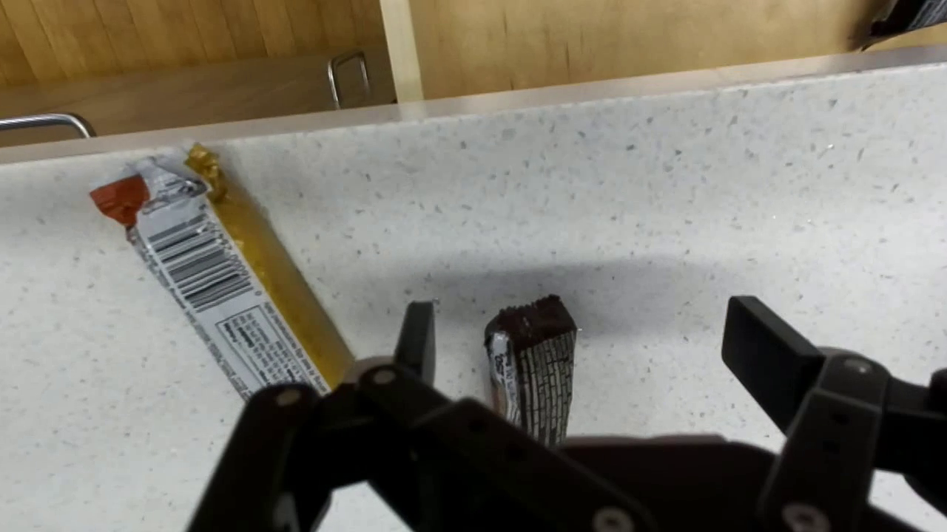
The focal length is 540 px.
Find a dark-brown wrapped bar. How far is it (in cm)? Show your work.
Pixel: (547, 369)
Endpoints: (489, 365), (573, 372)
Apparent size = sqrt((573 - 489)^2 + (372 - 365)^2) = 84 px
Physical size: about 3.3 cm
Distance = focal length * physical size / apparent size = 540 * 3.3 / 84 = 21.2 cm
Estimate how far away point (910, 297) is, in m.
0.210
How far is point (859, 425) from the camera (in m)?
0.088
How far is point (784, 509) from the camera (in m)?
0.070
